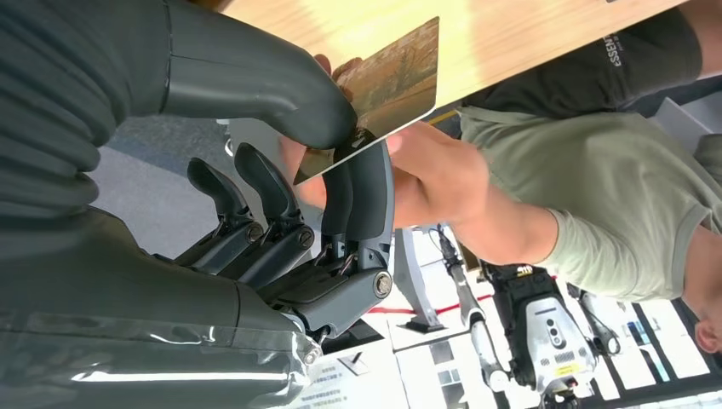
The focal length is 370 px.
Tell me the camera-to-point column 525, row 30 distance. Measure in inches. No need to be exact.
Approx. 15 inches.
